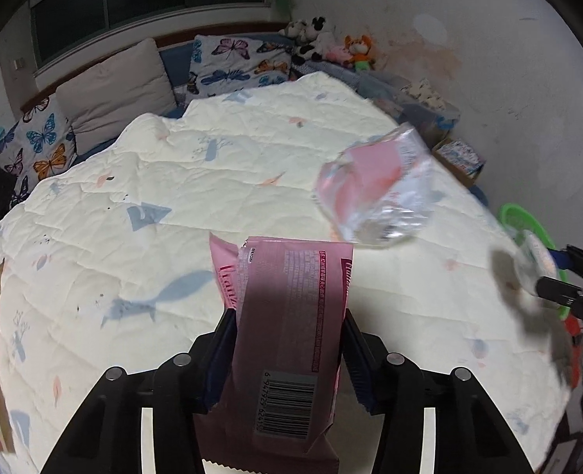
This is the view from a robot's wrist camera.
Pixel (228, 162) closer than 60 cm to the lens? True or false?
true
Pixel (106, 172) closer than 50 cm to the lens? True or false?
true
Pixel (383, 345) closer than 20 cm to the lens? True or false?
true
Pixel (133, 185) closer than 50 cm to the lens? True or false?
true
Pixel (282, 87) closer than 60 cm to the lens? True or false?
true
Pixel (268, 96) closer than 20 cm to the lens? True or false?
false
